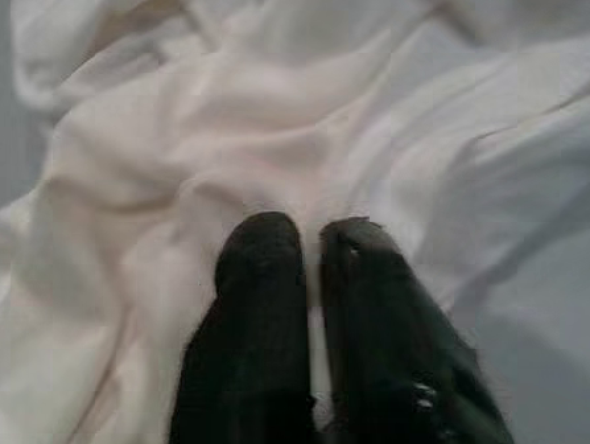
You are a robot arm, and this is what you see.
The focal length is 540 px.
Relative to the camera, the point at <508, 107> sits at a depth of 11.2 cm.
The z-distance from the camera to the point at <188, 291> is 12.1 cm.
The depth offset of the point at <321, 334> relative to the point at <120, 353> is -5.0 cm.
